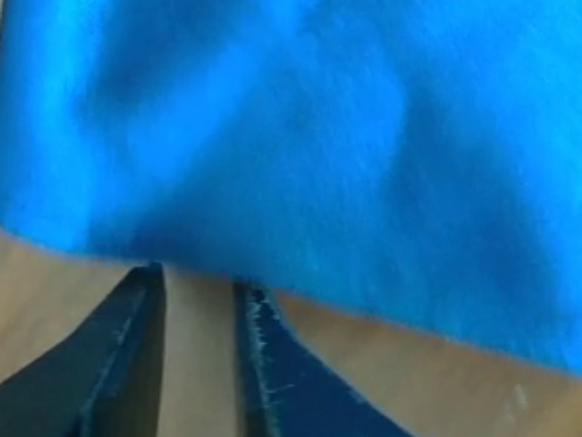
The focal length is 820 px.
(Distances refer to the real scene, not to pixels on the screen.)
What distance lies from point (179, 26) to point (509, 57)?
0.053 meters

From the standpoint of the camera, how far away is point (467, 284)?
0.144m

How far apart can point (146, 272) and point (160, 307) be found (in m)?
0.013

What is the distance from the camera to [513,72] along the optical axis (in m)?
0.134

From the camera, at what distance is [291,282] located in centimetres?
14.5

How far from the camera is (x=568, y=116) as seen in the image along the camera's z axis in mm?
137

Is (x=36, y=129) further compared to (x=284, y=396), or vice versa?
(x=36, y=129)

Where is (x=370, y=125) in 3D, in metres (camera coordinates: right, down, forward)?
(0.013, -0.015, 0.135)

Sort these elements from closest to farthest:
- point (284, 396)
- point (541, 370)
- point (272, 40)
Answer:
1. point (284, 396)
2. point (272, 40)
3. point (541, 370)

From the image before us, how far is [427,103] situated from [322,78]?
0.058 feet

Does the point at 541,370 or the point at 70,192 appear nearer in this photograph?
the point at 70,192

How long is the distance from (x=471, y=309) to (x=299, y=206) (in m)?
0.035

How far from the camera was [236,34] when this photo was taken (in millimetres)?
129

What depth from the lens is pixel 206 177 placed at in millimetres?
138

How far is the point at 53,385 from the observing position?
3.63 inches

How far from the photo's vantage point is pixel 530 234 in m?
0.142

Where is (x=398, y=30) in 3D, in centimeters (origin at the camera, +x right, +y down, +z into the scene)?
(1.7, -3.0, 13.0)

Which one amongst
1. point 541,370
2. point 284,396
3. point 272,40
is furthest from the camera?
point 541,370

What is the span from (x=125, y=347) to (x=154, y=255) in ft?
0.131

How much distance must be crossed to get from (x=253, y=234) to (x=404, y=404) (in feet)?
0.162

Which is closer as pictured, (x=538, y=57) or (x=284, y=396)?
(x=284, y=396)

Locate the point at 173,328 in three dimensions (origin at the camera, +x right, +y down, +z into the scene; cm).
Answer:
(-2.4, 2.2, 16.4)

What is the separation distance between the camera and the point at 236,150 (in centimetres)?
13.6
